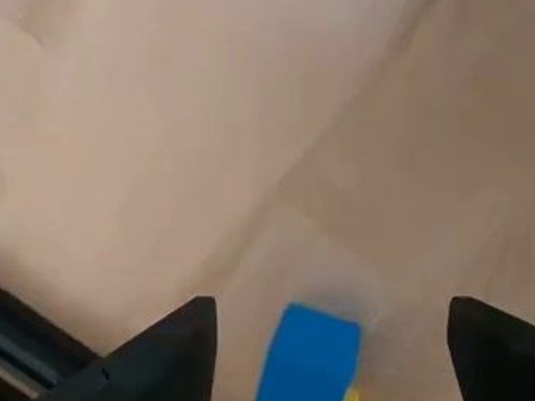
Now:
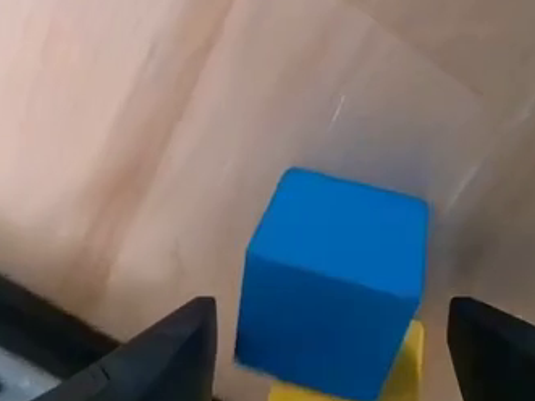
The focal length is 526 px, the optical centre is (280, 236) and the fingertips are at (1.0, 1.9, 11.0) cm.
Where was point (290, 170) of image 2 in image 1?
[290, 304]
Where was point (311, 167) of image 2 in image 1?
[300, 303]
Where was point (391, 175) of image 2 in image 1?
[342, 310]
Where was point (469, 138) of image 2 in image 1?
[380, 295]
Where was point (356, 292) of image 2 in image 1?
[319, 370]
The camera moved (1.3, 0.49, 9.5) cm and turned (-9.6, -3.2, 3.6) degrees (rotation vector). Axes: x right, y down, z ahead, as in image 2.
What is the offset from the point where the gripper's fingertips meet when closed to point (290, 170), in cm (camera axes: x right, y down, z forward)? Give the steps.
Same point in image 1: (290, 304)
Lens distortion: small
With the camera's turn undone = (290, 304) rotated by (9.6, 3.2, -3.6) degrees = (321, 214)
Parallax in y = 214 - 170 = 44 px
Pixels from centre = 214 - 236 = -22 px
Depth = (focal length * move down - pixels from centre * move ahead) / parallax = (526 * 0.49 - (-22) * 9.5) / 44 = (257.74 - (-209)) / 44 = 466.74 / 44 = 10.6 cm
Right of the camera = (x - centre x) * depth / focal length = (290 - 280) * 10.6 / 526 = 0.2 cm
Down from the camera = (y - centre y) * depth / focal length = (170 - 236) * 10.6 / 526 = -1.3 cm
From the fingertips = (right, down, depth) - fingertips = (0.2, -1.3, 10.6) - (1.0, 1.9, 11.0) = (-0.8, -3.2, -0.4) cm
Would the fingertips close on that exact spot? no
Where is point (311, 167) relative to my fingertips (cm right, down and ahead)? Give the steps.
Same point in image 1: (300, 303)
Lens distortion: small
With the camera's turn undone = (300, 303) rotated by (9.6, 3.2, -3.6) degrees = (331, 212)
Parallax in y = 212 - 167 = 45 px
Pixels from centre = 212 - 236 = -24 px
Depth = (focal length * move down - pixels from centre * move ahead) / parallax = (526 * 0.49 - (-24) * 9.5) / 45 = (257.74 - (-228)) / 45 = 485.74 / 45 = 10.8 cm
Right of the camera = (x - centre x) * depth / focal length = (311 - 280) * 10.8 / 526 = 0.6 cm
Down from the camera = (y - centre y) * depth / focal length = (167 - 236) * 10.8 / 526 = -1.4 cm
From the fingertips = (right, down, depth) - fingertips = (0.6, -1.4, 10.8) - (1.0, 1.9, 11.0) = (-0.4, -3.3, -0.2) cm
Would the fingertips close on that exact spot? no
